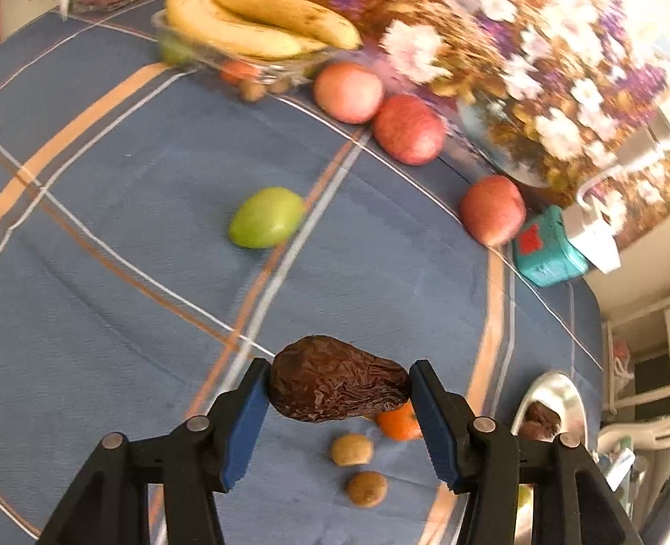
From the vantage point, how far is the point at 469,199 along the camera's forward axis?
0.969 ft

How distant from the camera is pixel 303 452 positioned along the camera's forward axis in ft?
0.540

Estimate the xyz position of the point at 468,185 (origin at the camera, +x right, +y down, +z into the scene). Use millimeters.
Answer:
(173, -114, 357)

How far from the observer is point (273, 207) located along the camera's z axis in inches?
7.21

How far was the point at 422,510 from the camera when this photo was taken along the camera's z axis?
177 millimetres

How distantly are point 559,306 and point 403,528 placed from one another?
381mm

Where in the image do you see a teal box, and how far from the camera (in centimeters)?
[551, 252], 29.6 centimeters

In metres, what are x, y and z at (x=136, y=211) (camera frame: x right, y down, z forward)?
(-0.133, -0.042, 0.172)

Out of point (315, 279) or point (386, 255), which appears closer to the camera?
point (315, 279)

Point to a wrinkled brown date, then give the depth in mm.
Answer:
[337, 384], 94 mm

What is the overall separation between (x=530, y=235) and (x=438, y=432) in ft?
1.154

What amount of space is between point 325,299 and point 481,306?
163 mm

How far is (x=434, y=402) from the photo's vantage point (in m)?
0.083

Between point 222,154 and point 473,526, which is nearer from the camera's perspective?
point 473,526

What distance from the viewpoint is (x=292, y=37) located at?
0.722 ft

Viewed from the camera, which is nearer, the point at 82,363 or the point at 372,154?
the point at 82,363

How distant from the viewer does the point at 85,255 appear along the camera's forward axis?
5.75 inches

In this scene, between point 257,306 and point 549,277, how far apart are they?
0.360 metres

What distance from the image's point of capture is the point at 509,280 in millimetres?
316
